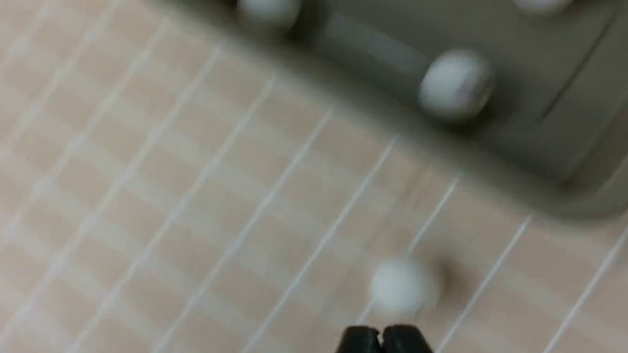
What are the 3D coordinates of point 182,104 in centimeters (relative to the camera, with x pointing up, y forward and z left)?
(5.1, 46.3, 9.2)

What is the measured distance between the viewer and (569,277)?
0.357 m

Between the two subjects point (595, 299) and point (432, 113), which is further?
point (432, 113)

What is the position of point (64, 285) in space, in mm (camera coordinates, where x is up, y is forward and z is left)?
(-74, 449, 169)

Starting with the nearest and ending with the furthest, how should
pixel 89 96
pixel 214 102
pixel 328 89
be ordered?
pixel 328 89, pixel 214 102, pixel 89 96

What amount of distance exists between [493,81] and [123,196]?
26.0 cm

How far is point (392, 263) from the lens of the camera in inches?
14.48

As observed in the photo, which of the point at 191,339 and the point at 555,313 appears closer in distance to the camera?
the point at 555,313

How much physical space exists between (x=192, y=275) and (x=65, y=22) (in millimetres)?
231

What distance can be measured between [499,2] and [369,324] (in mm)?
223

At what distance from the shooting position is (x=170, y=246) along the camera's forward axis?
434 millimetres

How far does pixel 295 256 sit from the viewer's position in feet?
1.335

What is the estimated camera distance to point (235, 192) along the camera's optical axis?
17.00 inches

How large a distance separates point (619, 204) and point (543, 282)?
0.097 meters

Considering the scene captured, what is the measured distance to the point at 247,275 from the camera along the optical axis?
1.355ft

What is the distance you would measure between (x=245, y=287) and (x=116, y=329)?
92 mm

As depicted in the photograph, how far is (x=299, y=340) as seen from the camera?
1.283 feet

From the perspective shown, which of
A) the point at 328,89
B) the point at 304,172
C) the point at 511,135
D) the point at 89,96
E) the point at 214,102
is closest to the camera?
the point at 328,89

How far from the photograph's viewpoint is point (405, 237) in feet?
1.281

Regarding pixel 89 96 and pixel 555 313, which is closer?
pixel 555 313

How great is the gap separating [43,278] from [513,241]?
0.316 m

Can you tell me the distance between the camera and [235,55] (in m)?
0.463

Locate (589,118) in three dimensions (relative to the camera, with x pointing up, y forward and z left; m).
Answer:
(0.035, 0.380, -0.166)
